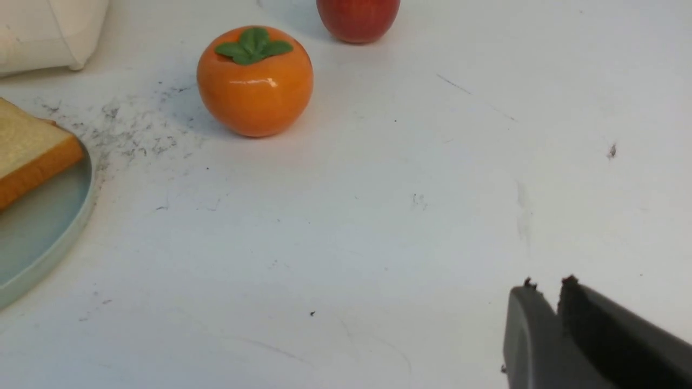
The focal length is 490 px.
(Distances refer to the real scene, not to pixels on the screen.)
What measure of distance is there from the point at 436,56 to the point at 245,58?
19.7cm

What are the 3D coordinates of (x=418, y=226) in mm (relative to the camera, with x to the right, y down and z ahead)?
(37, 14, 297)

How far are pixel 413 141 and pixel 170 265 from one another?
0.615ft

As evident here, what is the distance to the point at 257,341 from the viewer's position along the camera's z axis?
0.24 metres

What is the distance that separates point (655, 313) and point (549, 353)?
212mm

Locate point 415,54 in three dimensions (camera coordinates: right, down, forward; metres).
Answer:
(0.055, -0.139, 0.457)

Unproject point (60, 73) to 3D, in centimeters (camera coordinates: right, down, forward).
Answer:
(-25.8, -11.3, 42.9)

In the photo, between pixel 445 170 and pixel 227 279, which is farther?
pixel 445 170

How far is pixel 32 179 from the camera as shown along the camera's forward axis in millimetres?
283

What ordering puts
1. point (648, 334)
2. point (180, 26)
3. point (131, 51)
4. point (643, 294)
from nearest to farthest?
point (648, 334)
point (643, 294)
point (131, 51)
point (180, 26)

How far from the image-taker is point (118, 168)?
1.103ft

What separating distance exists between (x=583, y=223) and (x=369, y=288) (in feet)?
0.46

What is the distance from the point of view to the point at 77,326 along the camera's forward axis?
0.809 ft

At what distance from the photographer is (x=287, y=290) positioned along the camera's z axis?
263mm

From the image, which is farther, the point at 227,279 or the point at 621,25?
the point at 621,25

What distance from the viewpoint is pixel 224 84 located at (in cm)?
32.3

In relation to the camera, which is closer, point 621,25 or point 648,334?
point 648,334

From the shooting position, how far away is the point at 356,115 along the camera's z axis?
0.38 meters

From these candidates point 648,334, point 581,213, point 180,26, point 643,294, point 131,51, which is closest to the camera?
point 648,334

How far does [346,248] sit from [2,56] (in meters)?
0.30

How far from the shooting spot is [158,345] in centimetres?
23.9

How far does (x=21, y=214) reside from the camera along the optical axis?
0.30 meters

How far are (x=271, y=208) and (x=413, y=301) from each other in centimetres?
10.9
